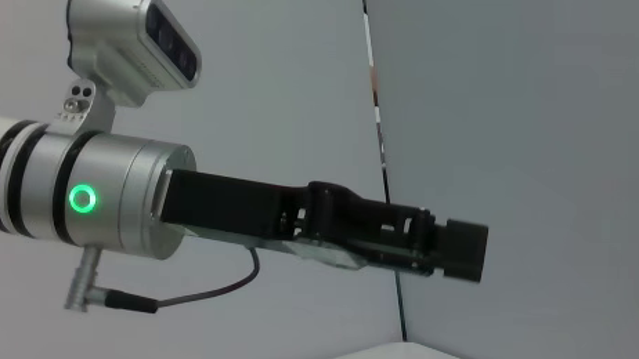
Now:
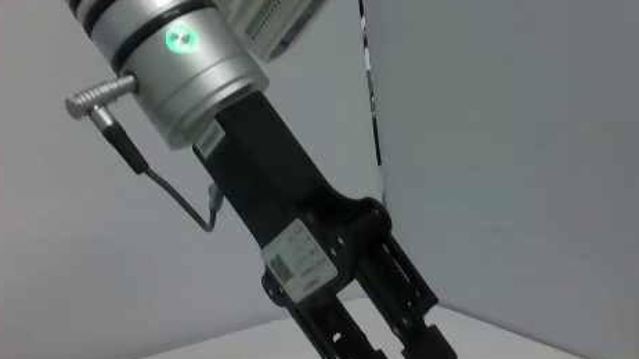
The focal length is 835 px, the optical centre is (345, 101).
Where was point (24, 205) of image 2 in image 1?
[43, 253]
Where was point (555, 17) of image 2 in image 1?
[560, 69]
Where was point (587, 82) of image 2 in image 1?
[592, 131]
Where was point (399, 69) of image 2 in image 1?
[407, 120]
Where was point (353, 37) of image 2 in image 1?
[363, 89]
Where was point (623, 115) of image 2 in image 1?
[627, 163]
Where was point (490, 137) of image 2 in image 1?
[498, 185]
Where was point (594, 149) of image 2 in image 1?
[600, 197]
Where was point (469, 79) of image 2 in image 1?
[477, 129]
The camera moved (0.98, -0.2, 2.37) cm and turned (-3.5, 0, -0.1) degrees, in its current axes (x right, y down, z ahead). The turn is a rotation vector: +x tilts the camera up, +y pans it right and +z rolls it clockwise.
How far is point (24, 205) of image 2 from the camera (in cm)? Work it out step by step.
Same point in image 1: (43, 253)
Lens distortion: small
With the camera's turn undone = (43, 253) rotated by (3.5, 0, 0.1) degrees = (46, 200)
Disparity in x = 46 - 24 = 22 px
Pixels from centre = 46 - 345 = -299 px
Depth = (focal length × move right - pixels from centre × move ahead) / disparity = (835 × 0.98 - (-299) × 2.37) / 22 = (818.3 - (-708.63)) / 22 = 1526.93 / 22 = 69.4 cm
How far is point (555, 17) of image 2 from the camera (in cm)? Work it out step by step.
Same point in image 1: (560, 69)
Lens distortion: small
With the camera's turn undone = (560, 69) rotated by (3.5, 0, 0.1) degrees = (561, 18)
Disparity in x = 561 - 555 = 6 px, too small to triangulate
Estimated depth ≈ 59.9 cm
